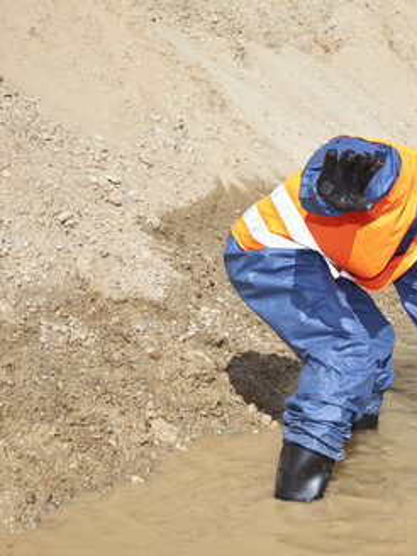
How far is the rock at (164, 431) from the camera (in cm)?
435.0
